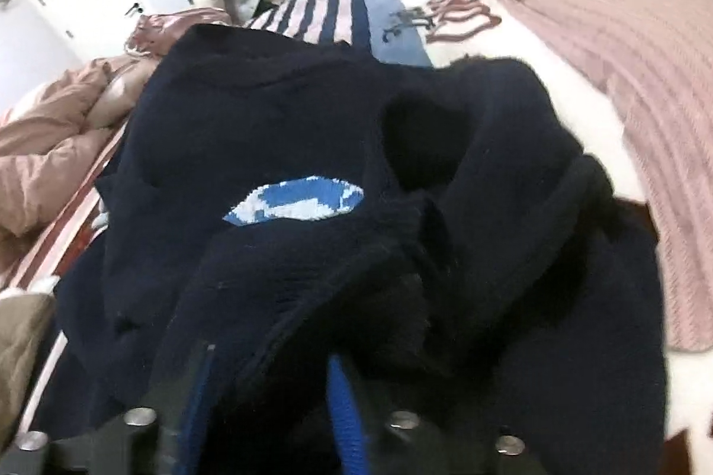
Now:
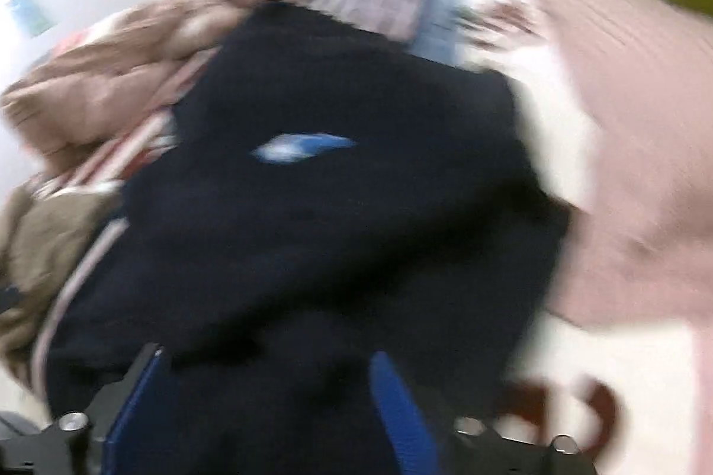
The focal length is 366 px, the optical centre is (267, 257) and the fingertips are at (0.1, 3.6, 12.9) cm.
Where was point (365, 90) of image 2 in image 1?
[340, 109]
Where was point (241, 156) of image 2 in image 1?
[203, 223]
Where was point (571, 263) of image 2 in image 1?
[663, 275]
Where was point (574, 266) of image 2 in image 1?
[666, 278]
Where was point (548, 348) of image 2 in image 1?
[671, 389]
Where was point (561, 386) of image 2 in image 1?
[686, 428]
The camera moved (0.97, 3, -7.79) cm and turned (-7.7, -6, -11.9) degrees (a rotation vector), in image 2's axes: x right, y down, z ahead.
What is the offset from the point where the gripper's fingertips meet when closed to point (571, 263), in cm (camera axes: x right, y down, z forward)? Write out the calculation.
Same point in image 1: (663, 275)
Lens distortion: too large to triangulate
Depth ≈ 14.8 cm
Right of the camera ≈ 16.5 cm
Down from the camera ≈ 0.3 cm
Offset = (right, down, depth) - fingertips = (16.5, 0.3, 14.8) - (0.1, 3.6, 12.9) = (16.4, -3.3, 1.9) cm
Between the fingers? no
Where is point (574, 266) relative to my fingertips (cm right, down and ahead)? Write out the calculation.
Same point in image 1: (666, 278)
Lens distortion: too large to triangulate
Depth ≈ 14.5 cm
Right of the camera ≈ 16.6 cm
Down from the camera ≈ 0.5 cm
Offset = (right, down, depth) - fingertips = (16.6, 0.5, 14.5) - (0.1, 3.6, 12.9) = (16.5, -3.1, 1.6) cm
Between the fingers? no
